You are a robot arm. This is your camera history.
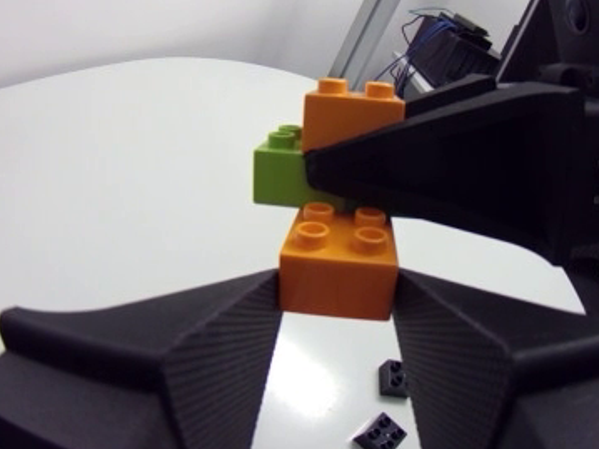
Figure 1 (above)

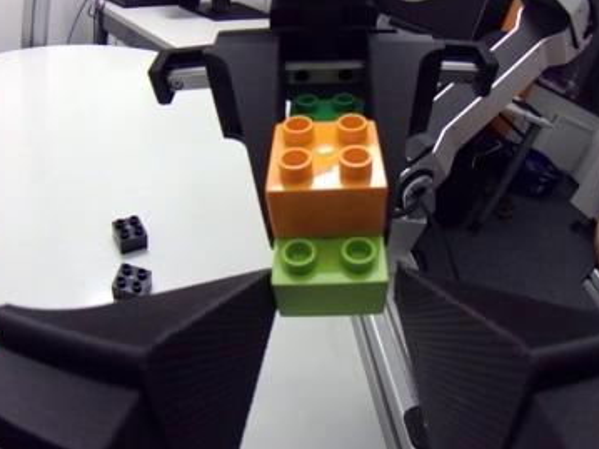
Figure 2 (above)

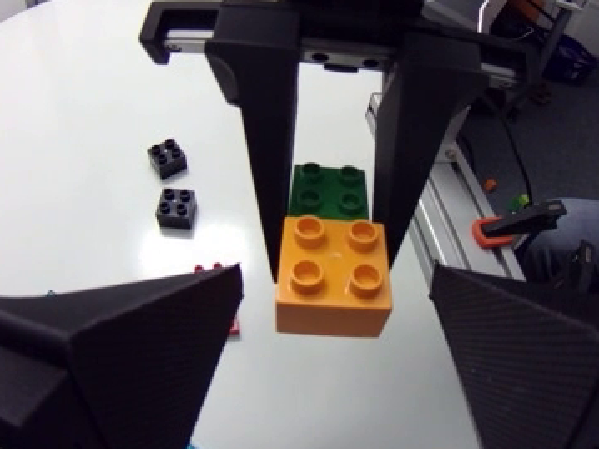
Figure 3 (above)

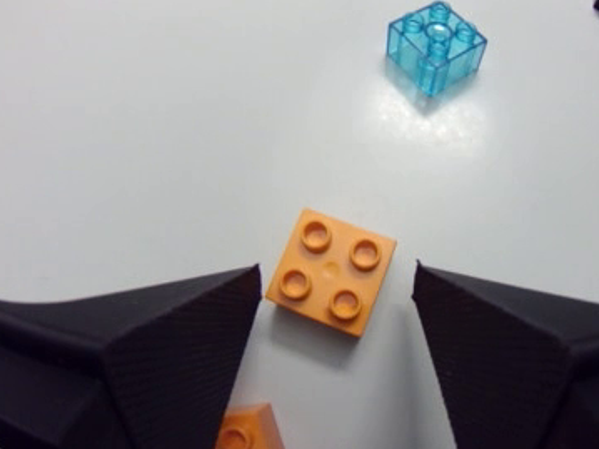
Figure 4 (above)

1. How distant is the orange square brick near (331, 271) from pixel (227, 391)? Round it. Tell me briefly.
About 5 cm apart.
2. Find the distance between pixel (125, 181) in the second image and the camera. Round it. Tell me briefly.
About 45 cm.
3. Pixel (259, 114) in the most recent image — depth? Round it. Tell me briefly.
Looks like 16 cm.
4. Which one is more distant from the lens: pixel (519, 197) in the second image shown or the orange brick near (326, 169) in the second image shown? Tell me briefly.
That would be pixel (519, 197) in the second image shown.
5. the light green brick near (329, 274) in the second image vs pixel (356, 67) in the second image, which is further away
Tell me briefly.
Pixel (356, 67) in the second image lies farther out.
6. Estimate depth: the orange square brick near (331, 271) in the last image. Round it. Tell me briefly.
11 cm.
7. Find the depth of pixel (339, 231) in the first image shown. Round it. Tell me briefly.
11 cm, roughly.
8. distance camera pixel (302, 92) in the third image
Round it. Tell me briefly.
Looks like 47 cm.
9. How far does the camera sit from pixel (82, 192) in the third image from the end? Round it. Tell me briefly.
Somewhere near 41 cm.
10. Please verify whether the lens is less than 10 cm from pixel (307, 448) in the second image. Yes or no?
no
